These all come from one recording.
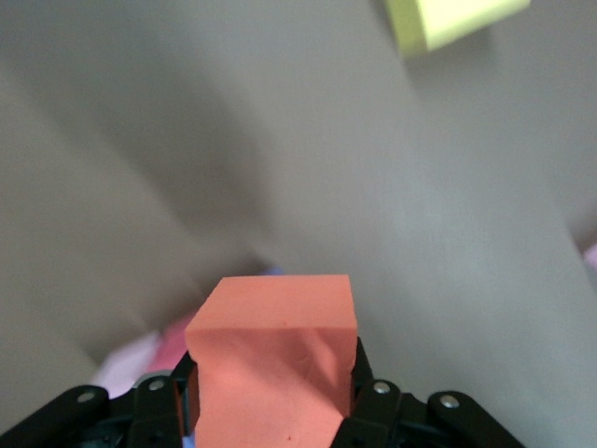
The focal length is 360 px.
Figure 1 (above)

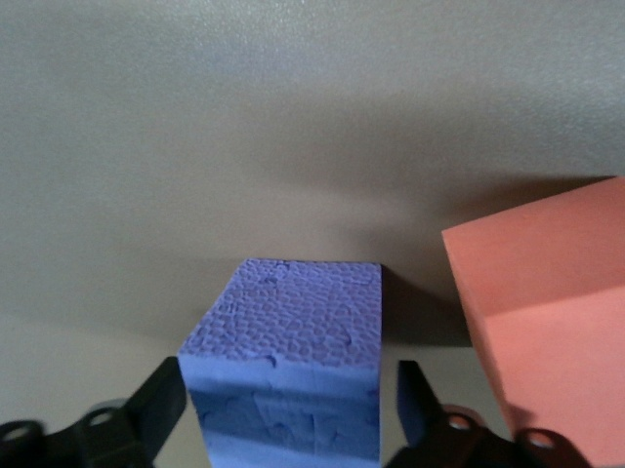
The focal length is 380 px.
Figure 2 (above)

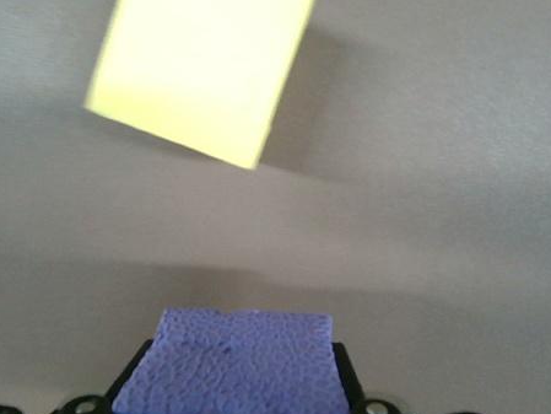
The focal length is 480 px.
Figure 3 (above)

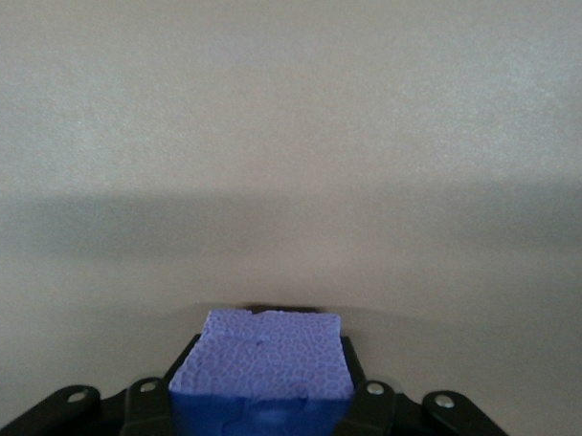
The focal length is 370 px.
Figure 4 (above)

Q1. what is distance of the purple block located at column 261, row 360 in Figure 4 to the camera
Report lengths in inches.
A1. ~4.9 inches

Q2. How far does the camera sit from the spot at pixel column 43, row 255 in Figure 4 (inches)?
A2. ~7.1 inches

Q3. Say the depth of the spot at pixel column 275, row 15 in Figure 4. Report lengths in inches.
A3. ~6.2 inches

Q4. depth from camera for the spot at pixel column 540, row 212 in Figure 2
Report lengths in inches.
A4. ~5.2 inches

